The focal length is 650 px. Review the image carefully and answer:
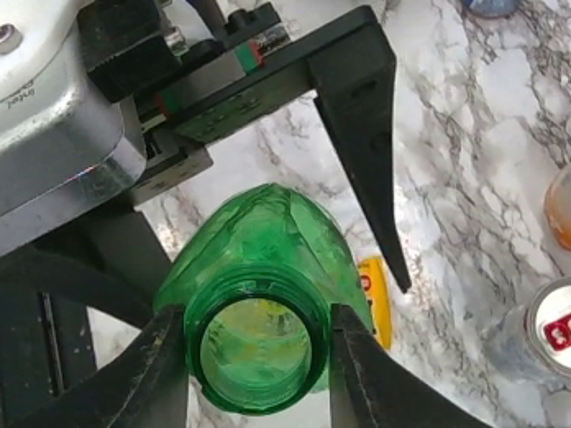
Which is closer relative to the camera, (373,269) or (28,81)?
(28,81)

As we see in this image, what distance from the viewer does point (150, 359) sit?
0.353 ft

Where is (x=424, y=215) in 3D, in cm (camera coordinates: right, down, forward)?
(10.2, 0.2, 47.6)

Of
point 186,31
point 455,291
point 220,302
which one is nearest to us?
point 220,302

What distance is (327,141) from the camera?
504 mm

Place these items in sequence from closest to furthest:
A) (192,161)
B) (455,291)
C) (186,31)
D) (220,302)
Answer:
(220,302)
(186,31)
(192,161)
(455,291)

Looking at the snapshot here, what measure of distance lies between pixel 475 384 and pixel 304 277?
33.1 cm

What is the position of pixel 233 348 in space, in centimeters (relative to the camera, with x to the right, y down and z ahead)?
(-1.2, 3.0, 14.5)

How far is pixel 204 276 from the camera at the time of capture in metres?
0.150

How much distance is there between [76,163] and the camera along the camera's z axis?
0.389ft

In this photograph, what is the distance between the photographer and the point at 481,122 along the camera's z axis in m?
0.488

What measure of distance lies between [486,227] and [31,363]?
0.359 m

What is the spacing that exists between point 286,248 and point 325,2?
423mm

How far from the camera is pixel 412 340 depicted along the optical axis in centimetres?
45.3

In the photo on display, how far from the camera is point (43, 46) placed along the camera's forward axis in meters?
0.117

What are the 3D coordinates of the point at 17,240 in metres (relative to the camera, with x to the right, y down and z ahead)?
(-0.053, 0.005, 0.127)

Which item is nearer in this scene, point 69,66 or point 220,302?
point 69,66

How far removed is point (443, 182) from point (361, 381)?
1.313ft

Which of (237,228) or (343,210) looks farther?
(343,210)

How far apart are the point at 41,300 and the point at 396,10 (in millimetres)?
368

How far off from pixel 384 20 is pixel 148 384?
475 mm

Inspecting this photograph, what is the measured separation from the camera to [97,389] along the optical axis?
94mm

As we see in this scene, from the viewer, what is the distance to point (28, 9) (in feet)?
0.407
